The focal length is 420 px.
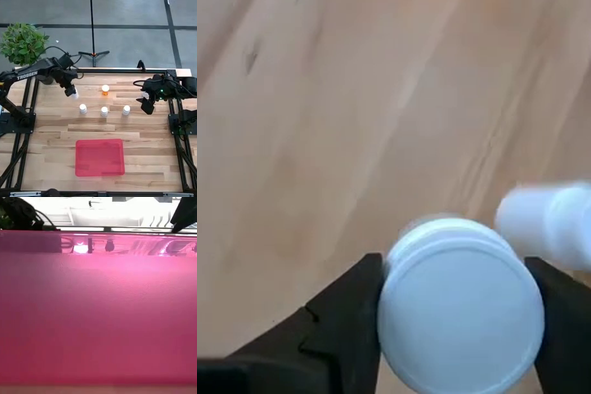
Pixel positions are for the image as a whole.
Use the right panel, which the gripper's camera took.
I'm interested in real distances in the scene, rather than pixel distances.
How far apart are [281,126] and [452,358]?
0.154 m

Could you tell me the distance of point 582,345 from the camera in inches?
2.81

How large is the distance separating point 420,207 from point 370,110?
0.057 meters

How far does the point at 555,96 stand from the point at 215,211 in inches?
7.81

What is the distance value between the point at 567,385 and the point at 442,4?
0.208m

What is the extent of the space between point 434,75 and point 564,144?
0.298 ft

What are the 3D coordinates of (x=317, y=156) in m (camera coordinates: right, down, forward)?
(-0.038, -0.020, 0.210)

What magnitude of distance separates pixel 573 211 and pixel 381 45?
0.127 m

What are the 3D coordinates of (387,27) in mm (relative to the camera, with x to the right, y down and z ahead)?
(-3, -89, 221)

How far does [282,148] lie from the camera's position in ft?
0.677

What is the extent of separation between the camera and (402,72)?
222 mm

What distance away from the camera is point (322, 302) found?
0.077 metres

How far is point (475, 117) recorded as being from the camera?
233 mm

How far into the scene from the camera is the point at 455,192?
22.9cm

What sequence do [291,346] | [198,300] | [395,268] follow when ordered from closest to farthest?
1. [291,346]
2. [395,268]
3. [198,300]

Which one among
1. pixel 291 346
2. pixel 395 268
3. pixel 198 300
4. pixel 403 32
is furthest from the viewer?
pixel 403 32

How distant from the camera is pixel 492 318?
0.276ft

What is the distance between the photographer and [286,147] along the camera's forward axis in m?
0.207

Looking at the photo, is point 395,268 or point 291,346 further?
point 395,268

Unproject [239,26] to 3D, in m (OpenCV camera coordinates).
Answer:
(-0.072, -0.080, 0.202)

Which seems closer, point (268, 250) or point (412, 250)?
point (412, 250)

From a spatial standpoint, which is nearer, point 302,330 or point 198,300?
point 302,330

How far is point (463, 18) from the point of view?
23.2 cm
